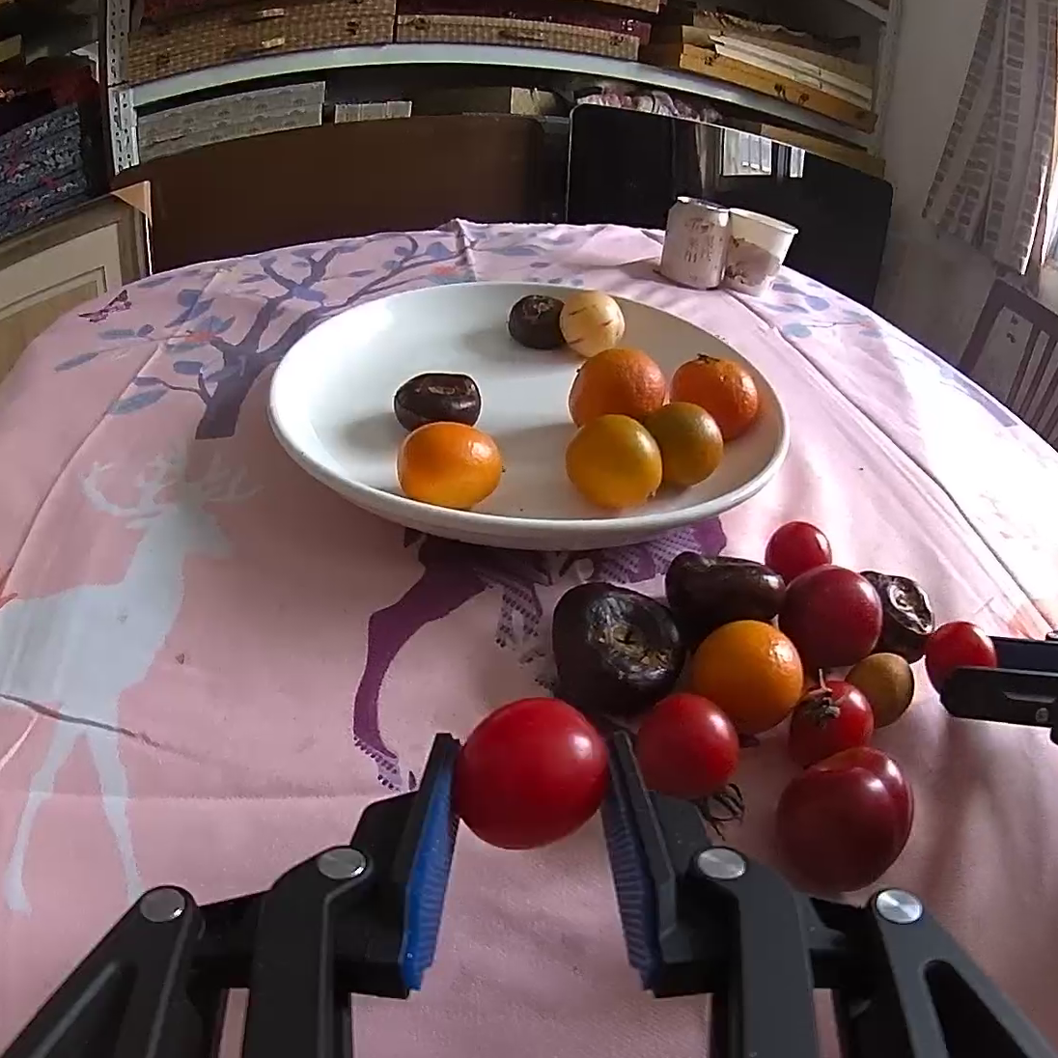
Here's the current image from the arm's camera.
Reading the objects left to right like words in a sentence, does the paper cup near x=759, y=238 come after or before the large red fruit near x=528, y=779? after
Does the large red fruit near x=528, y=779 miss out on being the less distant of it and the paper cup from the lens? no
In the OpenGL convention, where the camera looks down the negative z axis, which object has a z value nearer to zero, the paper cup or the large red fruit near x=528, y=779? the large red fruit
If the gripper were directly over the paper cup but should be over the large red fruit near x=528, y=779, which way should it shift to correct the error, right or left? left
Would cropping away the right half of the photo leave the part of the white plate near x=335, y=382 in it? yes
